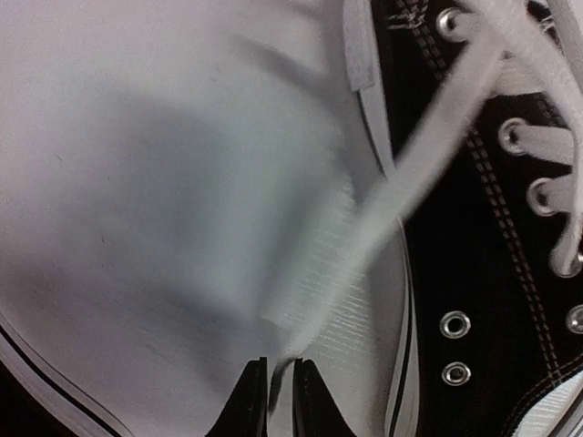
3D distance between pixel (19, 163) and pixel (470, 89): 17 centimetres
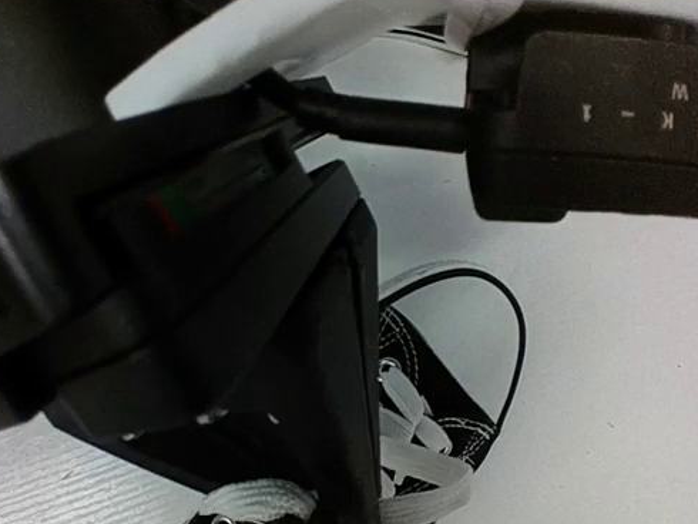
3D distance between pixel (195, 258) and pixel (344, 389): 4 centimetres
